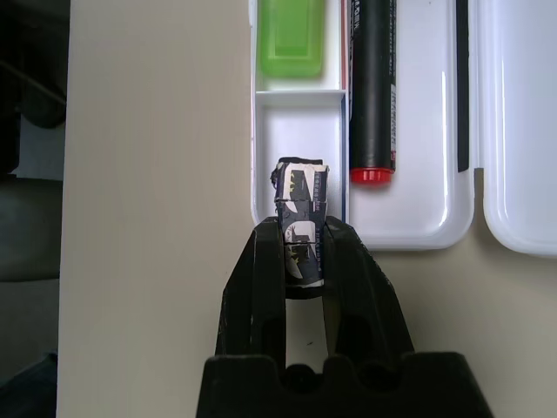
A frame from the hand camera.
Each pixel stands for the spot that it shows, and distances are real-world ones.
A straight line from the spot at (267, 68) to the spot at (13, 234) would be 0.273 m long.
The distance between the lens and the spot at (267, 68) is 0.141 m.
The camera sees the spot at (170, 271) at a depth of 0.151 m.
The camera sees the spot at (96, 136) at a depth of 0.155 m.
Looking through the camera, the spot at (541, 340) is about 0.139 m away.
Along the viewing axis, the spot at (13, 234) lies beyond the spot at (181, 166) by 0.135 m.
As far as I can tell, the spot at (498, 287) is 0.141 m from the camera.
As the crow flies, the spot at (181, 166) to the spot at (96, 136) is 0.042 m.
